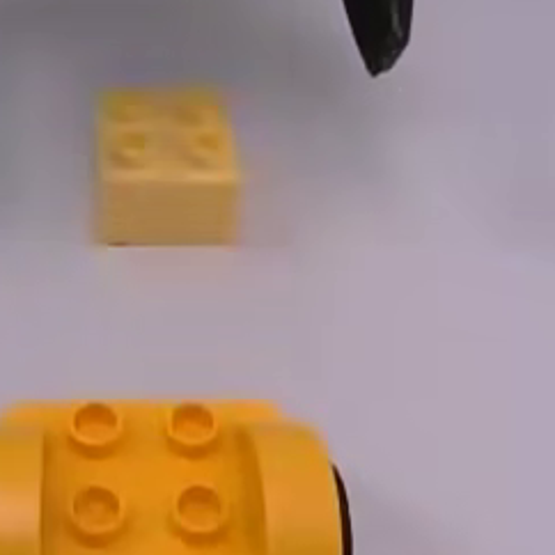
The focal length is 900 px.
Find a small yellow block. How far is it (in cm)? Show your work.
Location: (168, 180)
Endpoints: (97, 167), (237, 167)
Size in the image = 237 - 97 = 140 px
Real size ≈ 3.2 cm
Depth = focal length * real size / size in the image = 900 * 3.2 / 140 = 20.6 cm
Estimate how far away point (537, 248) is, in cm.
21.9
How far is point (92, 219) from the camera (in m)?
0.217
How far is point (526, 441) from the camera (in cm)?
18.2
